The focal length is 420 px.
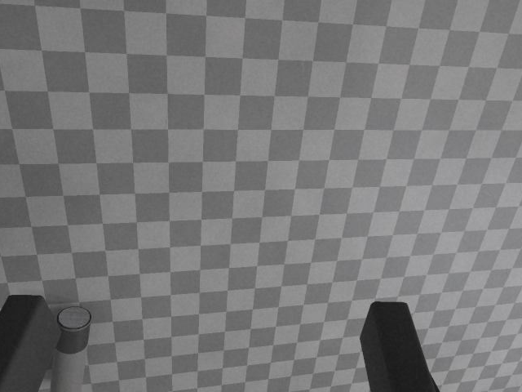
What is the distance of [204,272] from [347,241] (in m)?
0.07

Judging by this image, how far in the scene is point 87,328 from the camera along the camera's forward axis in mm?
182

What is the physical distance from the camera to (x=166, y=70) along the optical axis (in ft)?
0.49

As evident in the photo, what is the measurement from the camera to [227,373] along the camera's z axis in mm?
233

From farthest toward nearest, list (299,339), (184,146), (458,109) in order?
(299,339) → (458,109) → (184,146)

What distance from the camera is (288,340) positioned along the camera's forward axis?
0.23 metres

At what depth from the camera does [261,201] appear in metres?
0.18

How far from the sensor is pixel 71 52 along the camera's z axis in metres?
0.14

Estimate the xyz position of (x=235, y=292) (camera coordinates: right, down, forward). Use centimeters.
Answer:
(-1.3, 4.8, 20.6)

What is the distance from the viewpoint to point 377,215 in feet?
0.67

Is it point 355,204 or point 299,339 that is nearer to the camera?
point 355,204

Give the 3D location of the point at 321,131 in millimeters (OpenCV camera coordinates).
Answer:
(25, -27, 176)

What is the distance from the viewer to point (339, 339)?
0.788 ft

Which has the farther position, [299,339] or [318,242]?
[299,339]

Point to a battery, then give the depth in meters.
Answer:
(70, 349), 0.182 meters

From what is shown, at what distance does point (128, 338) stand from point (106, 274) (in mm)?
40

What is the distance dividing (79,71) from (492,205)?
0.20 meters

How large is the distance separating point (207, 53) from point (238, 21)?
0.01 metres
